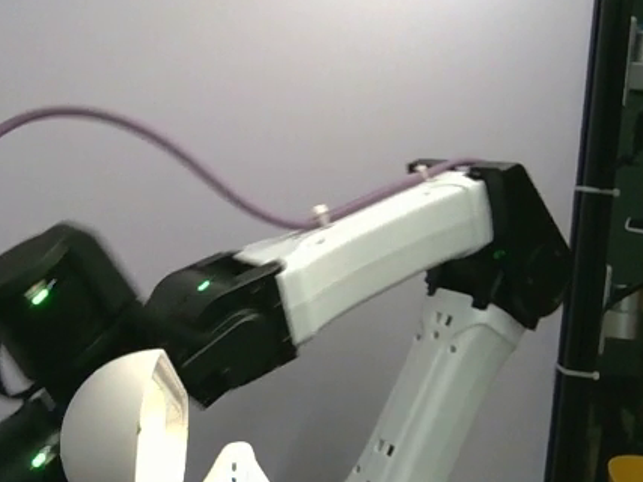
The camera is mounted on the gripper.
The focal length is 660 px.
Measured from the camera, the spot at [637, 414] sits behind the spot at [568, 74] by 204cm.
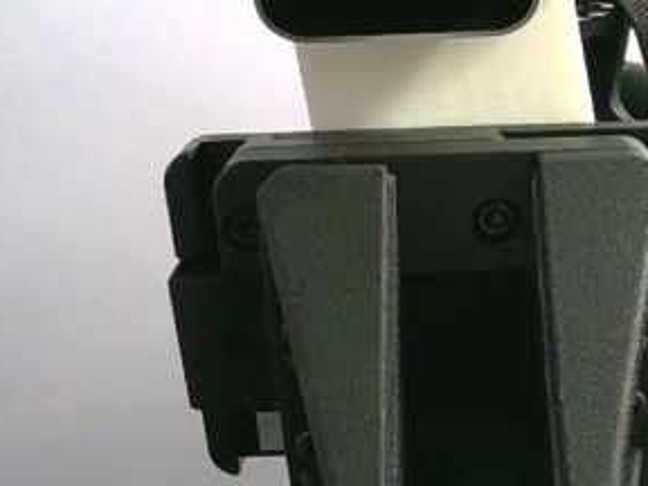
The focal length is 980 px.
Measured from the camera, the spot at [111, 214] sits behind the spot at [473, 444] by 56cm.
